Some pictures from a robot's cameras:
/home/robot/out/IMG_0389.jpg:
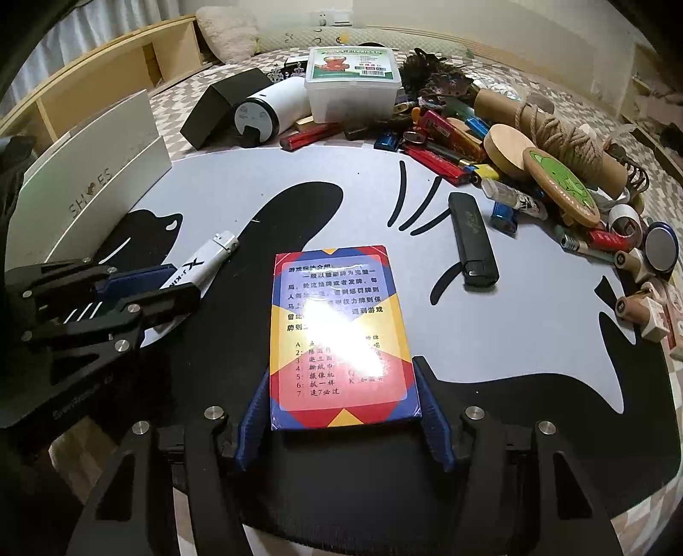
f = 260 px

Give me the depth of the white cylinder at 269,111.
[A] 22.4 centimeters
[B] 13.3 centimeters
[A]
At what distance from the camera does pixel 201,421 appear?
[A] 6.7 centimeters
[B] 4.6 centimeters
[A]
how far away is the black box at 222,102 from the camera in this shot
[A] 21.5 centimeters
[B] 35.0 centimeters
[A]
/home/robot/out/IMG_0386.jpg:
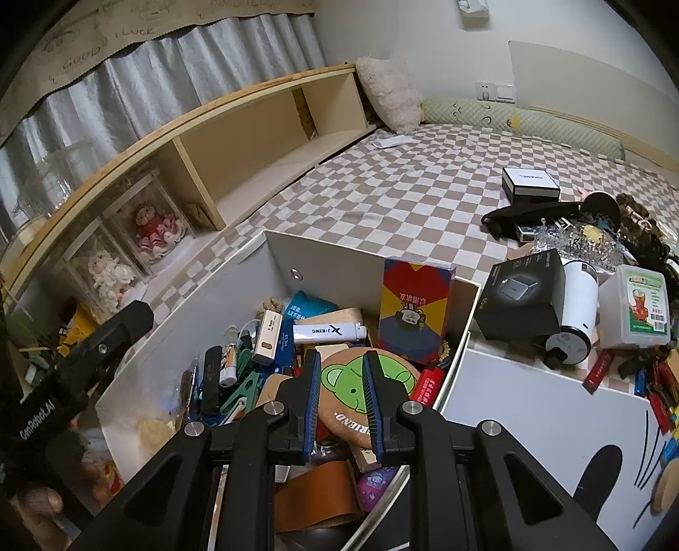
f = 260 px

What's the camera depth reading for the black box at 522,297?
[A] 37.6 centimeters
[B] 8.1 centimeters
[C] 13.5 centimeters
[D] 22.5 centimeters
[D]
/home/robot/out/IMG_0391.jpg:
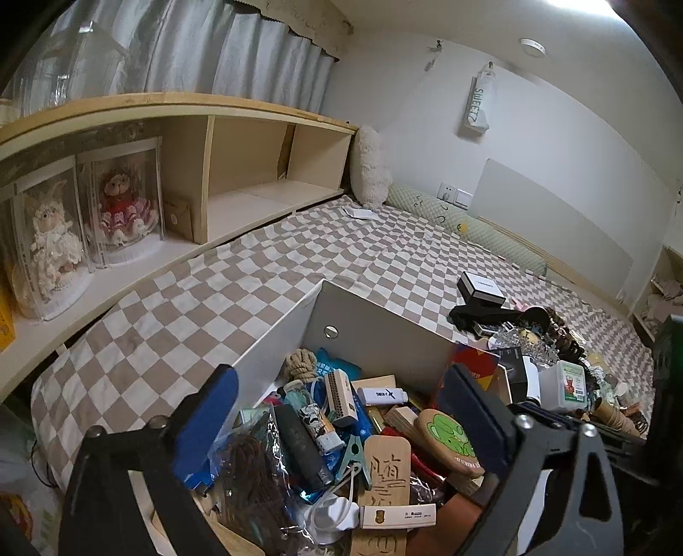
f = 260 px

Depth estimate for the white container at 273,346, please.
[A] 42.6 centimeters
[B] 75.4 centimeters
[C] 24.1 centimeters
[C]
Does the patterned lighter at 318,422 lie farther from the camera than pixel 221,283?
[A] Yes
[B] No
[B]
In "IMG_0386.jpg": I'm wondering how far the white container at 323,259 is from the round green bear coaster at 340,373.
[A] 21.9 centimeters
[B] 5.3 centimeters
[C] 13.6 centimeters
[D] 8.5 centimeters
[C]
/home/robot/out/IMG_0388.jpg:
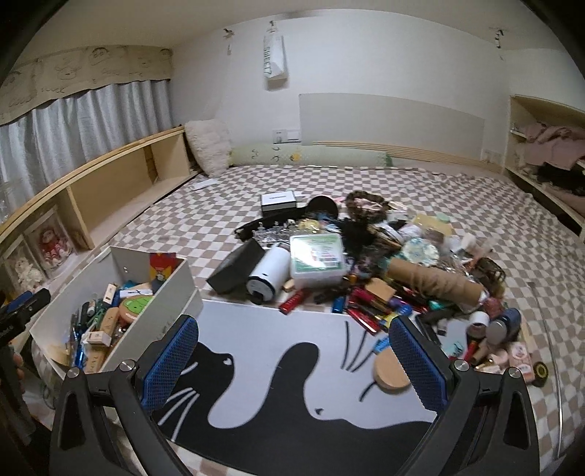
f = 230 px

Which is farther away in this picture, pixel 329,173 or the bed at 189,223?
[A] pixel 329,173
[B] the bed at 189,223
[A]
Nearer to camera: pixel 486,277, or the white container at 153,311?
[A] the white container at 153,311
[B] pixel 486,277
[A]
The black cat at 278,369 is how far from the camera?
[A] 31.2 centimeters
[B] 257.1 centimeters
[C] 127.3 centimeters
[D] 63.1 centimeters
[A]
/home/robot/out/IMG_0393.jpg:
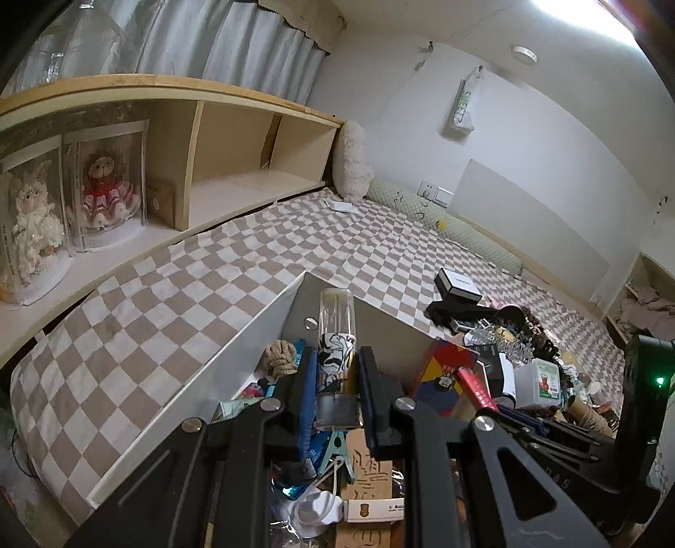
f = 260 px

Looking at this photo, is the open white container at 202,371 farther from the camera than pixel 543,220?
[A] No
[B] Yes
[A]
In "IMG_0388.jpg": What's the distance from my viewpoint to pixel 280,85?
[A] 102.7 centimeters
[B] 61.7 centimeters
[A]
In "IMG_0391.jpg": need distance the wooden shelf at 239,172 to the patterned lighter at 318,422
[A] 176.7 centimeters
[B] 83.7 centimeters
[B]
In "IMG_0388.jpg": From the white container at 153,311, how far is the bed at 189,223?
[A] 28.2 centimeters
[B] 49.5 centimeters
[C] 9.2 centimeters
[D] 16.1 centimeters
[B]
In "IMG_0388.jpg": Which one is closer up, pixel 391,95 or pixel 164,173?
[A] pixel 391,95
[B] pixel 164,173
[A]
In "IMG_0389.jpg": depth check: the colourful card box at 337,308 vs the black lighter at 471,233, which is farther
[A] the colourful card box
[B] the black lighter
[B]
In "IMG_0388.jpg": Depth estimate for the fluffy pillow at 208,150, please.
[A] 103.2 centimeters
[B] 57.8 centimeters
[A]
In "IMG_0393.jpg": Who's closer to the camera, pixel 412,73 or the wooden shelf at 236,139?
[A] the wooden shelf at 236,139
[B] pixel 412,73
[A]
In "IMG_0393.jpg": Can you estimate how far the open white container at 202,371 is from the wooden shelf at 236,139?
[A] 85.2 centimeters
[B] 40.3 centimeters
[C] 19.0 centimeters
[A]
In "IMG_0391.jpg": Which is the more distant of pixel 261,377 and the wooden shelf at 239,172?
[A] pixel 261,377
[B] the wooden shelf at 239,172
[B]
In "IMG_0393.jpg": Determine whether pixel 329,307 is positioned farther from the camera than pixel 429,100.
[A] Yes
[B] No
[B]
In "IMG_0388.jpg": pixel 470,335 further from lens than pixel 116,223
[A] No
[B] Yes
[A]
